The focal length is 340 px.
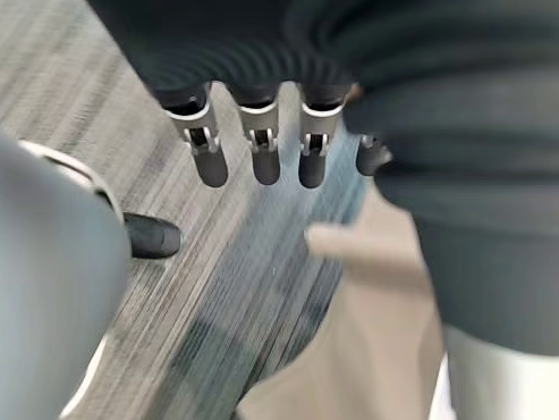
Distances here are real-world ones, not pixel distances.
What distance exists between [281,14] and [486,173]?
46 millimetres

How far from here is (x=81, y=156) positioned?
1.787 feet

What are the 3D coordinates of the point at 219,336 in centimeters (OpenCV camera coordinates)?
(-9.9, 20.9, 57.0)

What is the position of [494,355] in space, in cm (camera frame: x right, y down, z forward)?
(4.2, 2.8, 6.7)

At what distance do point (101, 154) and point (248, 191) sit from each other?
247mm

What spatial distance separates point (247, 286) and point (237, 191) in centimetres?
16.7

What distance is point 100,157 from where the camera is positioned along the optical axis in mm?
552

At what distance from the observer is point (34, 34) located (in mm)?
546

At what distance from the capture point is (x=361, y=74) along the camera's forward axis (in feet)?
0.208

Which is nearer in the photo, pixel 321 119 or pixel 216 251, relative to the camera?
pixel 321 119

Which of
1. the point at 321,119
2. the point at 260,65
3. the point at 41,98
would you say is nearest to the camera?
the point at 260,65

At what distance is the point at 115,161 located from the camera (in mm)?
557

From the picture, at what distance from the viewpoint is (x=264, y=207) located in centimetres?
61.9

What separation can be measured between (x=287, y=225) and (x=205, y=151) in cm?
48.0

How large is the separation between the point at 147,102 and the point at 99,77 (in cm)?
8.4

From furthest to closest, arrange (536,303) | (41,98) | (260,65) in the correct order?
1. (41,98)
2. (260,65)
3. (536,303)

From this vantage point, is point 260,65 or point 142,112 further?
point 142,112

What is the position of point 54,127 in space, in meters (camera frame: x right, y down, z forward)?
(-0.353, -0.129, 0.539)

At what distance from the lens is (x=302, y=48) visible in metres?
0.070

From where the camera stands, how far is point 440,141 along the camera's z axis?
0.057m

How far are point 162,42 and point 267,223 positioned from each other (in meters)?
0.541

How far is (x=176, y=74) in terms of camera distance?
90mm

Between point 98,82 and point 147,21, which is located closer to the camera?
point 147,21
